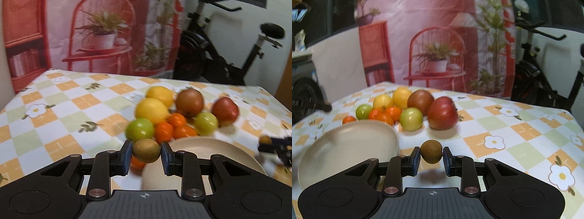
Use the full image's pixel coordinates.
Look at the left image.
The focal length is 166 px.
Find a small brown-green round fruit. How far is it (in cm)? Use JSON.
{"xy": [146, 151], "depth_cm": 13.9}
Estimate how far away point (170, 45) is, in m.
1.264
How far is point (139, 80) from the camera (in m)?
0.509
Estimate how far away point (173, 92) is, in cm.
45.7
